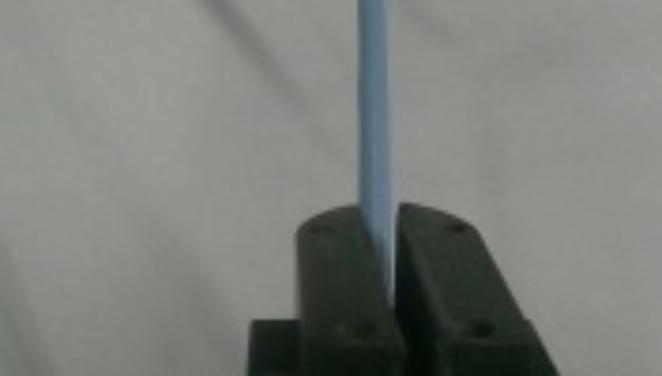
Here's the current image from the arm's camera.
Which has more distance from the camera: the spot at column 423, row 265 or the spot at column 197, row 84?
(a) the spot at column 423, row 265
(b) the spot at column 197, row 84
(b)
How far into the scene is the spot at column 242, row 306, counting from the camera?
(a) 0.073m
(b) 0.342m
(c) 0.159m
(c)
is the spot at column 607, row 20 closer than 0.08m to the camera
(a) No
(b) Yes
(a)
